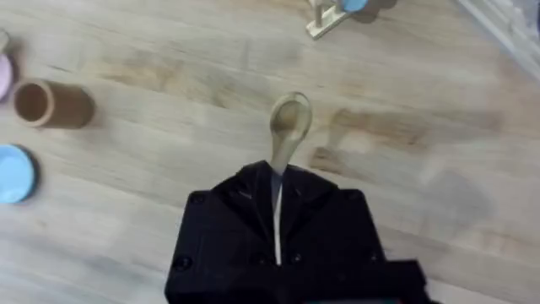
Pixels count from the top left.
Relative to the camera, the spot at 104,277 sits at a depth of 41 cm.
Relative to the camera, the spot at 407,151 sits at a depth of 36 cm.
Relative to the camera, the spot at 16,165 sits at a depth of 42 cm.
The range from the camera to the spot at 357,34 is 36 cm.
